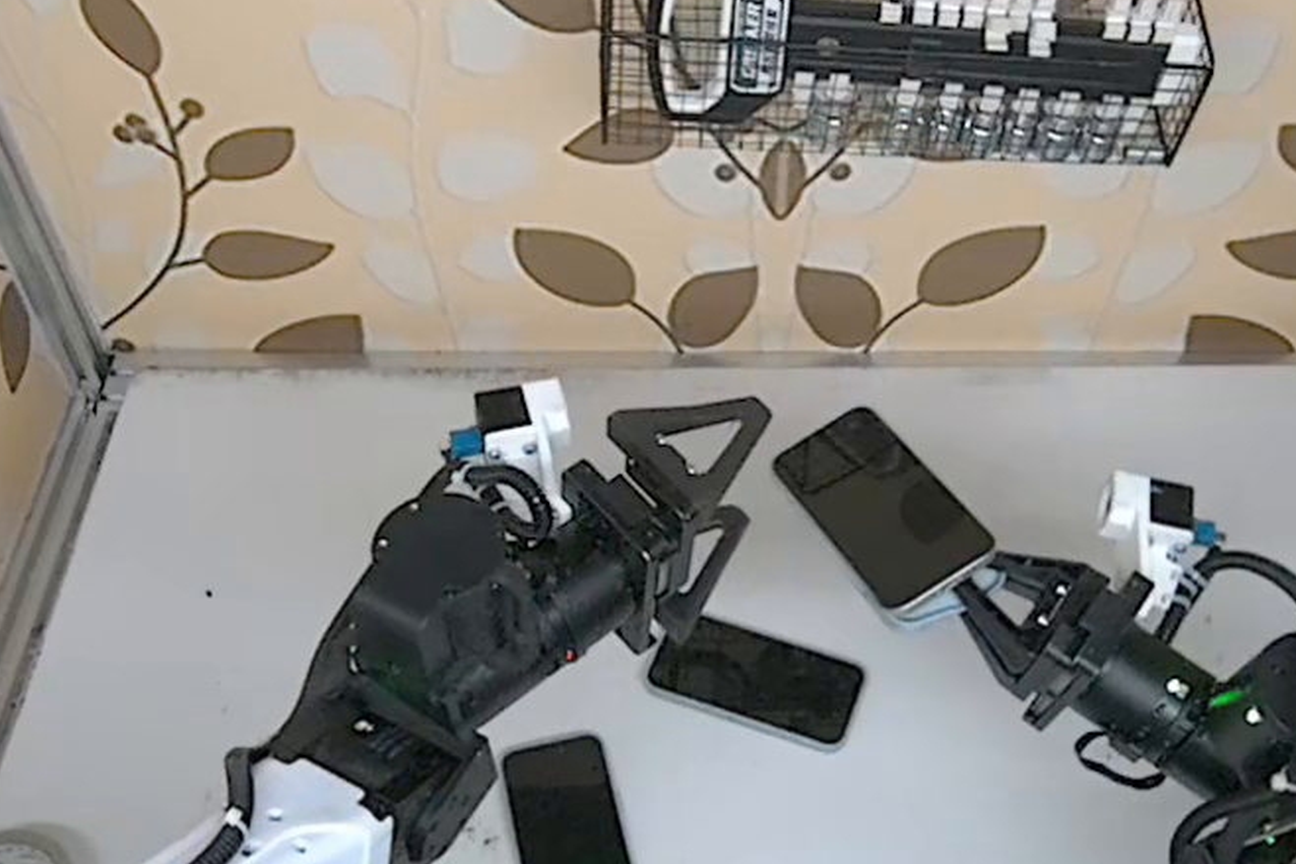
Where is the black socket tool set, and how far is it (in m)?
(928, 63), 0.850 m
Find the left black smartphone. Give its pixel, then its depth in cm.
(578, 861), 93.1 cm
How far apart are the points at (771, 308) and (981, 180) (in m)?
0.20
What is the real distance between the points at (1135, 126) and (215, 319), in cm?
76.7
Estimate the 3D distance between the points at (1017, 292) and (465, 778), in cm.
74.5
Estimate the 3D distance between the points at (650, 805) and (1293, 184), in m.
0.68
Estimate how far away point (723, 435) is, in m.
0.69
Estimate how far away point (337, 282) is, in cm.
120.0
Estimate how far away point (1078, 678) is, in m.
0.72
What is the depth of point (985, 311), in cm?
122.5
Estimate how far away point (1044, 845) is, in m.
0.93
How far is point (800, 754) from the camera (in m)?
0.99
